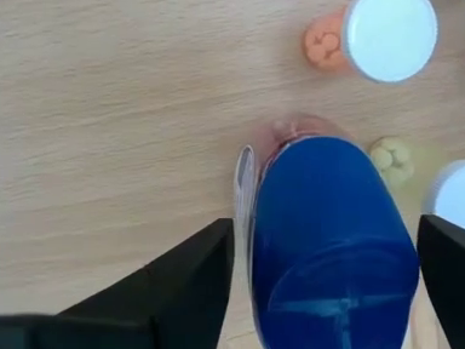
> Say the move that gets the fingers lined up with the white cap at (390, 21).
Right by 0.016 meters, up by 0.055 meters.
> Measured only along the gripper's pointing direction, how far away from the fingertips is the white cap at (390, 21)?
0.016 meters.
